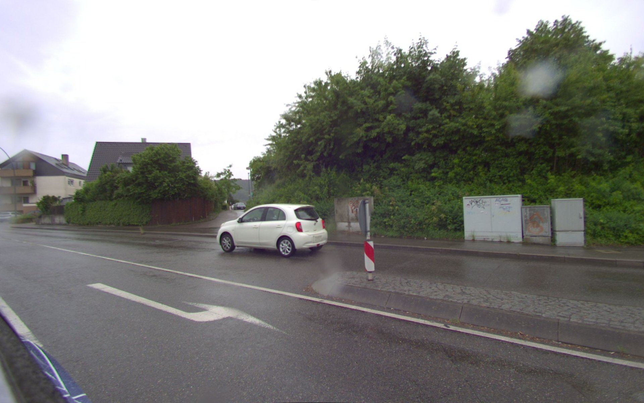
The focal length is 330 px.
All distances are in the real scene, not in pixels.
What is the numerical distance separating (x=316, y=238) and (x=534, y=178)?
10.3 m

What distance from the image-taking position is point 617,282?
10379 mm

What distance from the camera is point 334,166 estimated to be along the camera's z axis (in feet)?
63.7

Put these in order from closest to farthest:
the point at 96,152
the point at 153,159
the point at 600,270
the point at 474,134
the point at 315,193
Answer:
the point at 600,270 → the point at 474,134 → the point at 315,193 → the point at 153,159 → the point at 96,152

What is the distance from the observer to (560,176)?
46.1ft

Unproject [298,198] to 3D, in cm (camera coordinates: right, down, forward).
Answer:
(-111, -12, 1938)

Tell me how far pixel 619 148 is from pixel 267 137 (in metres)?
20.3

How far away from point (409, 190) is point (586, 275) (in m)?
7.11

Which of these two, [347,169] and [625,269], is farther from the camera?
[347,169]

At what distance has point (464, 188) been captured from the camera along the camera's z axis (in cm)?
1439

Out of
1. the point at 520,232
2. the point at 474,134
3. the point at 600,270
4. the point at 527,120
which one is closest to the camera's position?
the point at 600,270

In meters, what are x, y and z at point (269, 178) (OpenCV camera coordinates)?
(-4.56, -2.05, 31.99)

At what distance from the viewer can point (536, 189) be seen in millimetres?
13079

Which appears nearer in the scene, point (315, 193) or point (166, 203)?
point (315, 193)

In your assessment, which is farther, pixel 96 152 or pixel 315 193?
pixel 96 152

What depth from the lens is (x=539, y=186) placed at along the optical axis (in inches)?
519

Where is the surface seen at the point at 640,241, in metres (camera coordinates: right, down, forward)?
(9.87, 1.21, 10.20)

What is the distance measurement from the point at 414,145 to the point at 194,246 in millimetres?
10850

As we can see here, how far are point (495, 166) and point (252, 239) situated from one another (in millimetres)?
11363

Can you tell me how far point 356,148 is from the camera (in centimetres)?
1886

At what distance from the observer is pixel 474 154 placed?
15001 mm

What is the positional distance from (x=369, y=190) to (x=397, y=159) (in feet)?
9.22

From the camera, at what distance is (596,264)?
8.06 m
